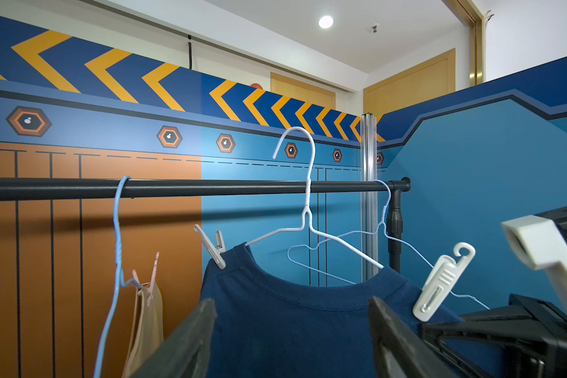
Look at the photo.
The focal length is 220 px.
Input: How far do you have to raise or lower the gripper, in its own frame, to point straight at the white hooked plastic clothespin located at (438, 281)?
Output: down 7.0 cm
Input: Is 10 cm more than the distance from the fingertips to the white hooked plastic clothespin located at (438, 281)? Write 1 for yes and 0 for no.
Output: 0
